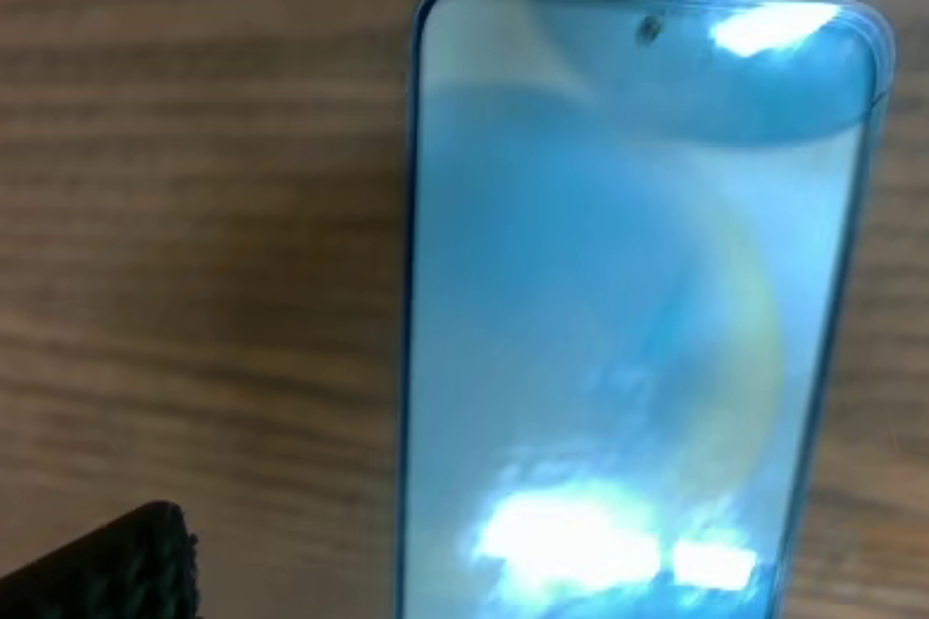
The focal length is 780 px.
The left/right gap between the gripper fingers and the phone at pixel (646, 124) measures 1.4 cm right.
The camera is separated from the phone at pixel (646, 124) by 12.7 cm.
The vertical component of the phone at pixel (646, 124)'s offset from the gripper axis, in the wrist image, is 3.8 cm up.
